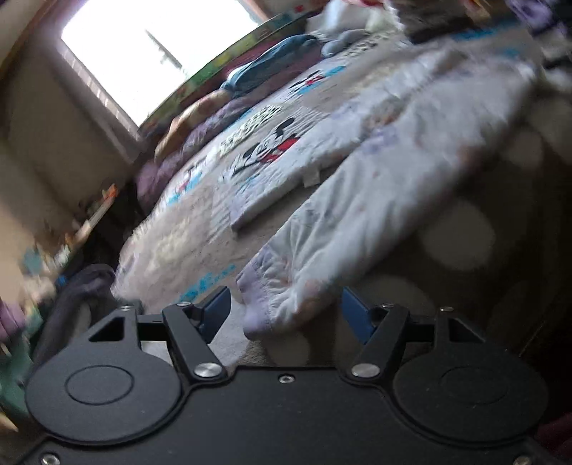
Say whether the garment seen at (375, 186) sits closer to the lens than the bed seen at (215, 222) does.
[a] Yes [b] No
a
Point (240, 72) — depth?
[a] 2358 mm [b] 1230 mm
b
i need the depth for point (277, 140)
[a] 514 mm [b] 348 mm
a
Based on this photo, what's the distance between the garment seen at (375, 186) and the bed seen at (215, 222)?
[a] 288 mm [b] 497 mm
a
How far is point (256, 36) from where the picture was taken?
[a] 6061 mm [b] 2929 mm [c] 684 mm [d] 1415 mm
d
whether point (503, 194) is farther from the viewer than point (157, 44)
[a] No [b] Yes
a
Which one is closer up, point (265, 421) or point (102, 327)?
[a] point (265, 421) [b] point (102, 327)
a
How long would a straight line from point (102, 327) to point (157, 44) be?
[a] 462 mm [b] 2035 mm [c] 1242 mm [d] 758 mm
b
